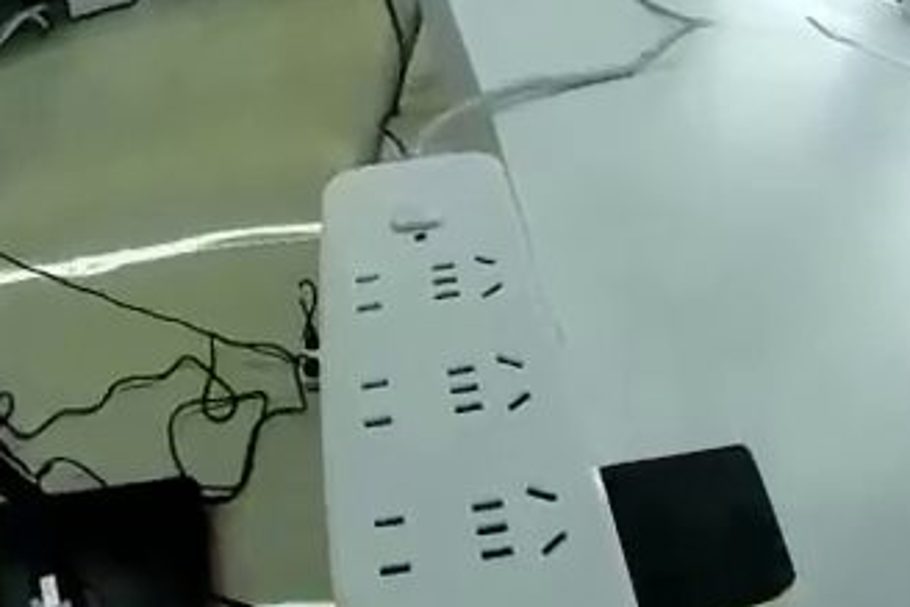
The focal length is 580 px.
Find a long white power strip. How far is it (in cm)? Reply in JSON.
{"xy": [459, 478], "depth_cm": 15.0}
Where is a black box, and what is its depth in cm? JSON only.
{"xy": [104, 594], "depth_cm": 70.4}
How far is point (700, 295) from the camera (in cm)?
21.7
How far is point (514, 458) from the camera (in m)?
0.154
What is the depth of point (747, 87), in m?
0.350
